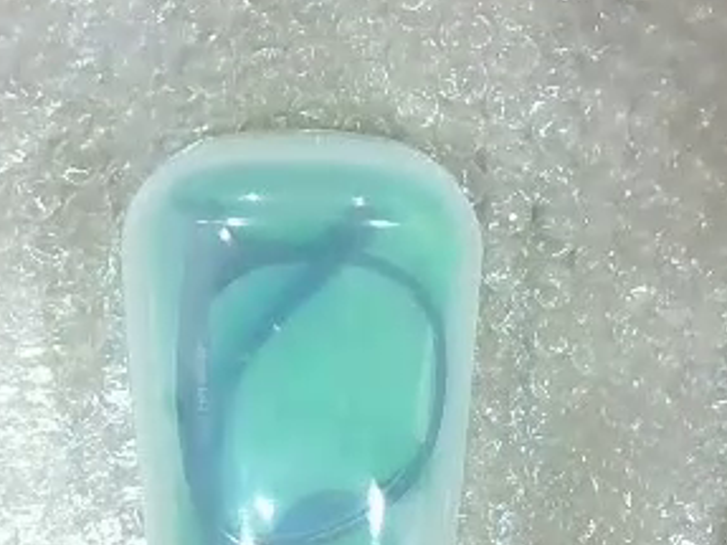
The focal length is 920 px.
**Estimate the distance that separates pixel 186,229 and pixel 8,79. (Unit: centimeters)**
Roughly 5.2 centimeters.

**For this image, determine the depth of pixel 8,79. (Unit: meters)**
Around 0.168 meters.

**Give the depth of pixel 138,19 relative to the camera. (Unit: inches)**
Looks like 6.5 inches.

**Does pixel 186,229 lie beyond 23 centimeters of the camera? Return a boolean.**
false

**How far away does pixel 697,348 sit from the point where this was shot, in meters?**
Close to 0.180 meters.

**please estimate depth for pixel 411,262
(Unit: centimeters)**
Somewhere near 15.9 centimeters.

